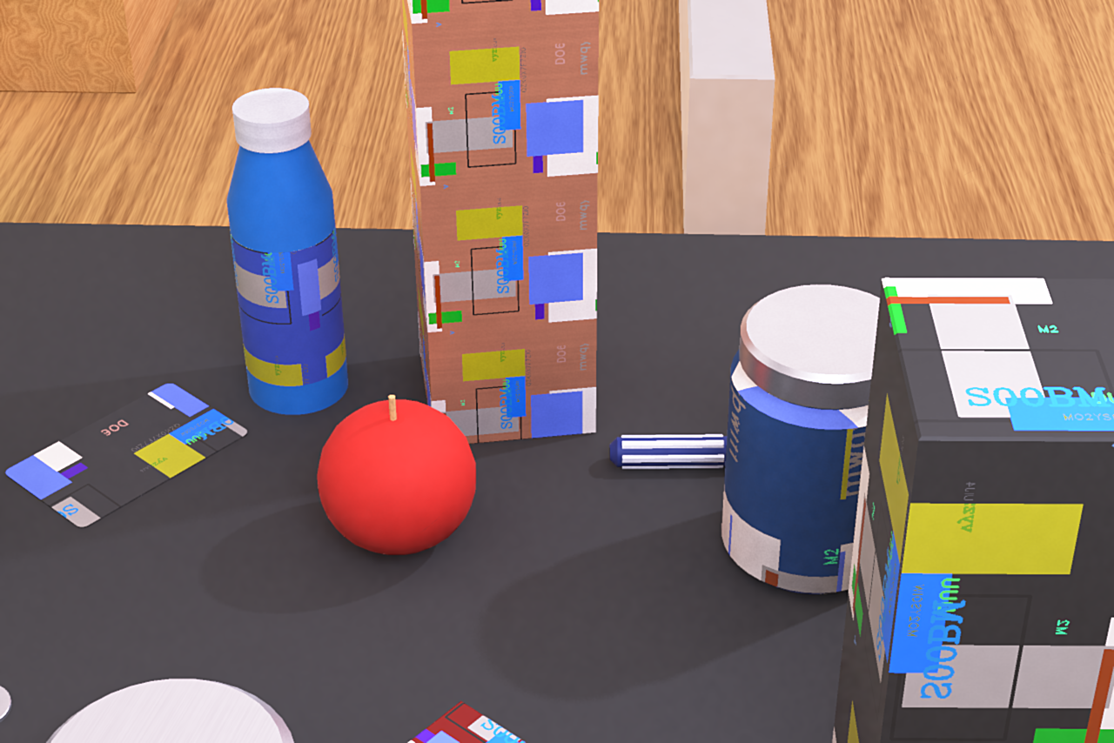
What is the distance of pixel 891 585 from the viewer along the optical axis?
1.778ft

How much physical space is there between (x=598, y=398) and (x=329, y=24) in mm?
2409

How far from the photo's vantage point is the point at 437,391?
79.7 cm

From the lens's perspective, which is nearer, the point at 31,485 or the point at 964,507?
the point at 964,507

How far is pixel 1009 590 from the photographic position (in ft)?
1.732

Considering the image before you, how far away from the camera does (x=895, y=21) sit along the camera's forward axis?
3.150 m

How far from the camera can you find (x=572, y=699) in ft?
2.276

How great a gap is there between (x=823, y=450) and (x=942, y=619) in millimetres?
163

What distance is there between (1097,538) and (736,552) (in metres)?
0.238

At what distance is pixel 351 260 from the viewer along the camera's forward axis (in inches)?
36.80

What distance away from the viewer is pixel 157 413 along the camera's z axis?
0.833 meters

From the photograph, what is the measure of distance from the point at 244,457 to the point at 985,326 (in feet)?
1.211

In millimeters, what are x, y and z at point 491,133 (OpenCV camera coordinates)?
(-25, -89, 733)

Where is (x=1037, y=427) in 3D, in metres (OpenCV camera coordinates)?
(0.123, 0.014, 0.502)

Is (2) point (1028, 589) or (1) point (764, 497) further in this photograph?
(1) point (764, 497)

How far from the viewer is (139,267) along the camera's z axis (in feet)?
3.053
